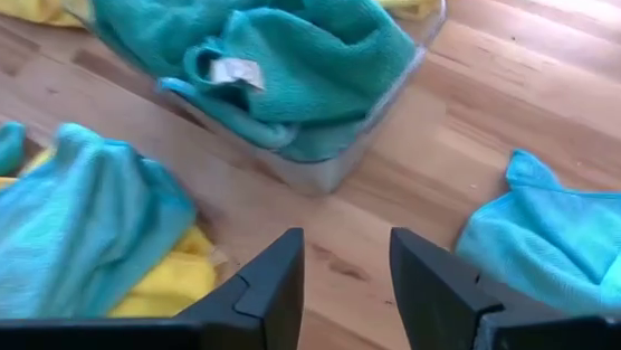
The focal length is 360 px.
- For this image, determine the depth of the surface at column 383, row 148. Measure in cm.
= 32.7
- Determine the distance from the surface at column 229, row 284 to the white tag at column 231, row 74. Measure in cm.
= 18.5
- does the surface at column 553, row 154 sit further than 58 centimeters away from the lens
True or false?
= false
- Estimate the camera's range to the white tag at column 231, row 74. Measure in cm.
= 23.0
- Would you say the surface at column 404, row 144 lies more than 20 centimeters from where the camera is? True or false?
= true
- For the log: distance between the surface at column 440, row 251 and the surface at column 404, row 144 (cm)?
= 25.2
- From this vantage point, how far off is the surface at column 554, row 36 (cm)?
= 35.7
